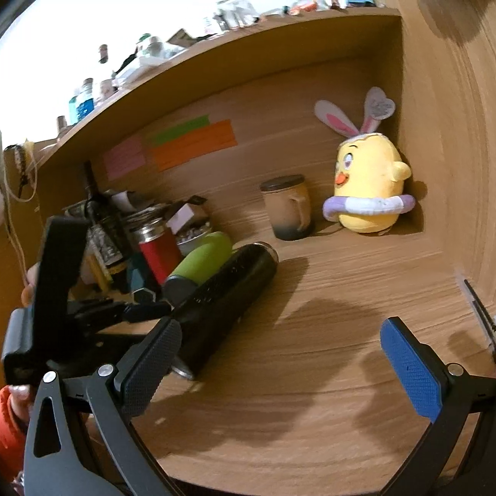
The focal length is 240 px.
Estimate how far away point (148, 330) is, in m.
0.30
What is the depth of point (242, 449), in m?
0.13
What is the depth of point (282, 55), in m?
0.29
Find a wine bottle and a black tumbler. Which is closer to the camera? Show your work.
Wine bottle: at (107, 231), depth ≈ 37.8 cm
Black tumbler: at (209, 314), depth ≈ 21.1 cm
Depths: 21.1 < 37.8
Closer: black tumbler
